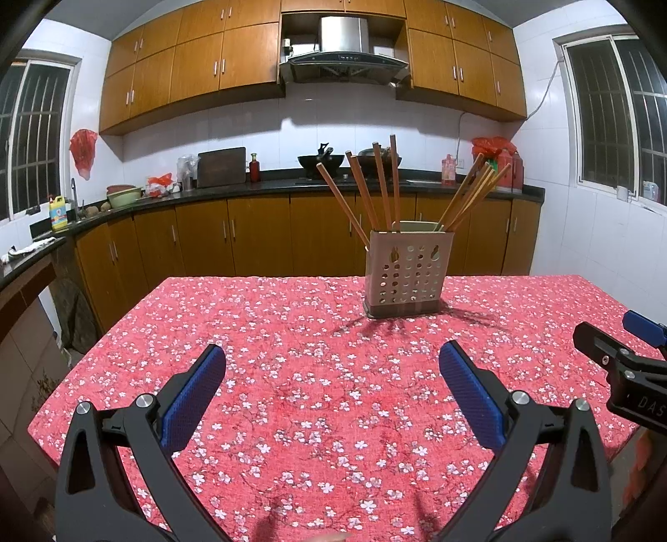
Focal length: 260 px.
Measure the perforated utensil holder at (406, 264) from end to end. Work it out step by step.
True span ≈ 15.7 cm
Edges: (406, 315), (411, 221)
Span in pixels = √((411 - 406)² + (315 - 221)²) = 94 px
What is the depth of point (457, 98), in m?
1.458
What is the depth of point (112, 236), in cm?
114.9
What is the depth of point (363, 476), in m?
0.166
